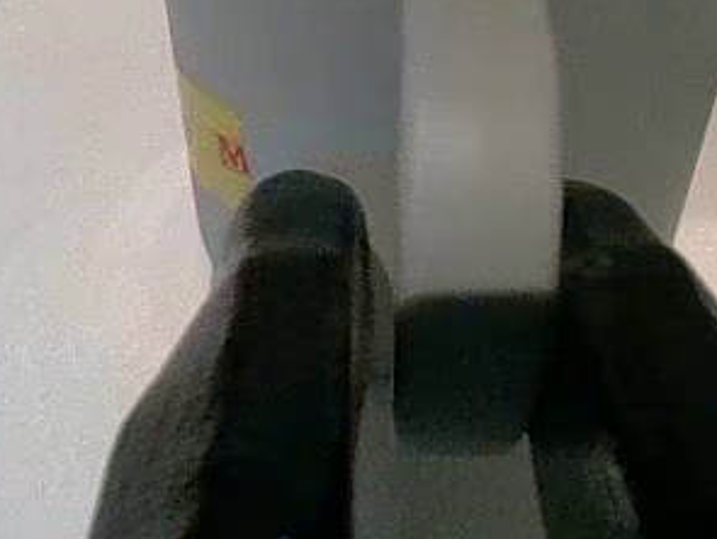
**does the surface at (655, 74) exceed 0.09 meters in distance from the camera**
Yes.

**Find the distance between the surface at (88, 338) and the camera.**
0.145 meters.

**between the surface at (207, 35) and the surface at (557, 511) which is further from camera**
The surface at (207, 35).

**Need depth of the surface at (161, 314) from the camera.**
0.148 meters.

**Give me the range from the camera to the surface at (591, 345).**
0.070 meters.

